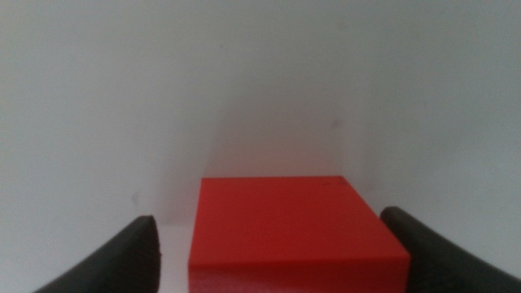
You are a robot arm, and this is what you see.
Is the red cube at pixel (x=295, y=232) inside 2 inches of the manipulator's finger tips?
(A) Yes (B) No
A
